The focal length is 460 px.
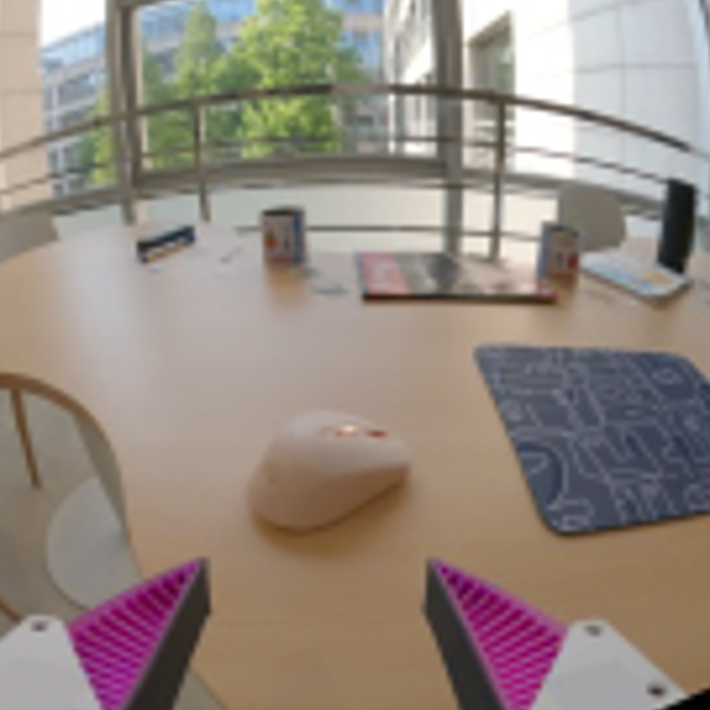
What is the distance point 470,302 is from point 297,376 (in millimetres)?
276

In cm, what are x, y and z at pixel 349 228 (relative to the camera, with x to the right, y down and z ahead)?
(-1.7, -58.1, 206.1)

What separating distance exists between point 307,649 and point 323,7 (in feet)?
7.244

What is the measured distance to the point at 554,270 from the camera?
0.671 m

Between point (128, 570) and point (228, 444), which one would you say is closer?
point (228, 444)

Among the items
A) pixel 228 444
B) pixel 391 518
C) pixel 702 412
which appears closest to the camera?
pixel 391 518

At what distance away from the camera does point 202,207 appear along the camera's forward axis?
193.8cm

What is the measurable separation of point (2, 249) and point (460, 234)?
1.897 metres

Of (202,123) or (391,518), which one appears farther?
(202,123)

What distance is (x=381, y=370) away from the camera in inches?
17.12

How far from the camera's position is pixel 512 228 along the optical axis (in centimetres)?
201.4

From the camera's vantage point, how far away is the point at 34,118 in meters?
1.777

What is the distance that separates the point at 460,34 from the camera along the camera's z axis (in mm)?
1598

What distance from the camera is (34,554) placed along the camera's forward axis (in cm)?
100.2

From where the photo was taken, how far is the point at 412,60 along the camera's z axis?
67.63 inches

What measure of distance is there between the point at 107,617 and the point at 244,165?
6.917ft

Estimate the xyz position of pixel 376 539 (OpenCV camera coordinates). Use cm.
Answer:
(1.4, 11.0, 26.2)

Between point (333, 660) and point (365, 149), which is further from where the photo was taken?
point (365, 149)

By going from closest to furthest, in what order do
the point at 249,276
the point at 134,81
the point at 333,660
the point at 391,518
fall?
the point at 333,660 < the point at 391,518 < the point at 249,276 < the point at 134,81

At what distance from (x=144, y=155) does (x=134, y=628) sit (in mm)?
2323

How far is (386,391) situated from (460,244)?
5.949ft

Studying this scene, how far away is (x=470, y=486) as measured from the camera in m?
0.300

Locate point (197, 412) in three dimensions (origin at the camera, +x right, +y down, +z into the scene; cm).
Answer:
(-13.3, 4.8, 37.3)
